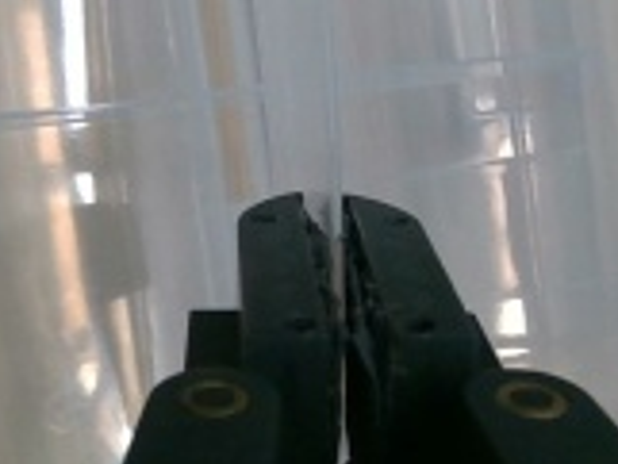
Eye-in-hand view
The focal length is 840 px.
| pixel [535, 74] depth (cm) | 35.3 |
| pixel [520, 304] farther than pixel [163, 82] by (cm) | 5.9 |
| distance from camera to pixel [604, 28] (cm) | 36.7 |
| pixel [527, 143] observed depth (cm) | 35.1 |
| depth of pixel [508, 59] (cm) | 34.7 |
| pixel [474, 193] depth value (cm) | 33.7 |
